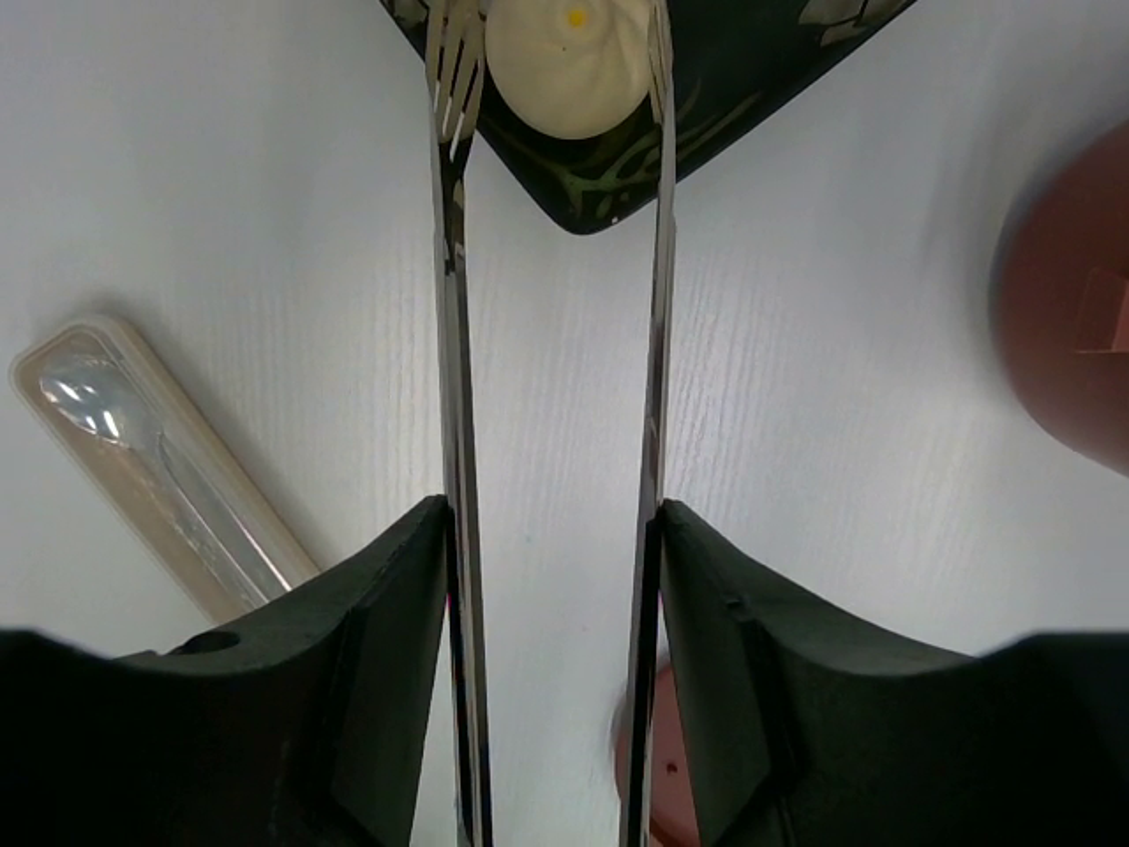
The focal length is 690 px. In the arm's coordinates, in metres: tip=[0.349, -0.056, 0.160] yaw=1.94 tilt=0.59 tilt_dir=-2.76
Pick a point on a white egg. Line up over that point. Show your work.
White egg: at (570, 69)
Going straight down, the gripper lands at: (563, 380)
Error right in the image ≈ 0.001 m
Error up in the image ≈ 0.112 m
Image right, in the arm's axes = (cos(yaw), sin(yaw)) = (cos(1.94), sin(1.94)) = (-0.361, 0.933)
Image up, in the arm's axes = (-sin(yaw), cos(yaw)) = (-0.933, -0.361)
Move = error right × image right + error up × image up = 0.001 × (-0.361, 0.933) + 0.112 × (-0.933, -0.361) = (-0.105, -0.039) m
Target = tip + move = (0.349, -0.056) + (-0.105, -0.039) = (0.244, -0.095) m
Distance to move = √((-0.105)² + (-0.039)²) = 0.112 m
Lined up to begin with (within 0.02 m)? 0.112 ≥ 0.02, so no
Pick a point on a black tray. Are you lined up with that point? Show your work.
Black tray: at (747, 53)
Going straight down, the gripper lands at: (563, 380)
Error right in the image ≈ 0.063 m
Error up in the image ≈ 0.124 m
Image right, in the arm's axes = (cos(yaw), sin(yaw)) = (cos(1.94), sin(1.94)) = (-0.361, 0.933)
Image up, in the arm's axes = (-sin(yaw), cos(yaw)) = (-0.933, -0.361)
Move = error right × image right + error up × image up = 0.063 × (-0.361, 0.933) + 0.124 × (-0.933, -0.361) = (-0.138, 0.014) m
Target = tip + move = (0.349, -0.056) + (-0.138, 0.014) = (0.211, -0.042) m
Distance to move = √((-0.138)² + 0.014²) = 0.139 m
Lined up (within 0.02 m)? 0.139 ≥ 0.02, so no
